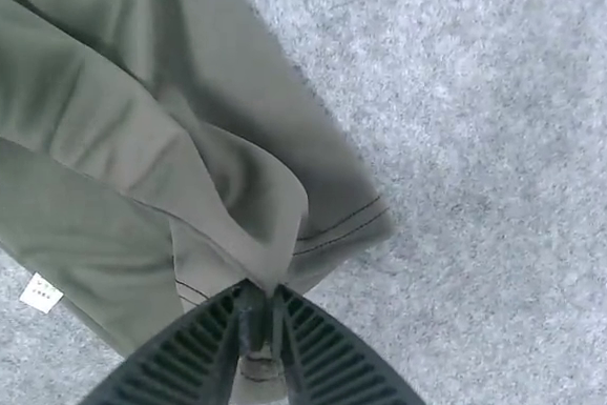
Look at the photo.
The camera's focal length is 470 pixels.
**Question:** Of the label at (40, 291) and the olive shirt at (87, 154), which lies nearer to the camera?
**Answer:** The olive shirt.

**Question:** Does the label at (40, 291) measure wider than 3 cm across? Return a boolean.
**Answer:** False

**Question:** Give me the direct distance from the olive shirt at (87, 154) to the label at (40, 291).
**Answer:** 80 mm.

